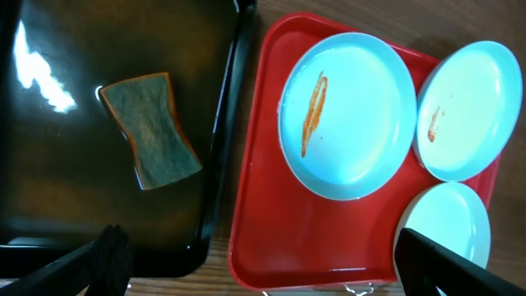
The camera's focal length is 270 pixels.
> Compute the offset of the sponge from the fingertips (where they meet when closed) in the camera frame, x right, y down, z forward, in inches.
[-3.9, -2.9, 4.5]
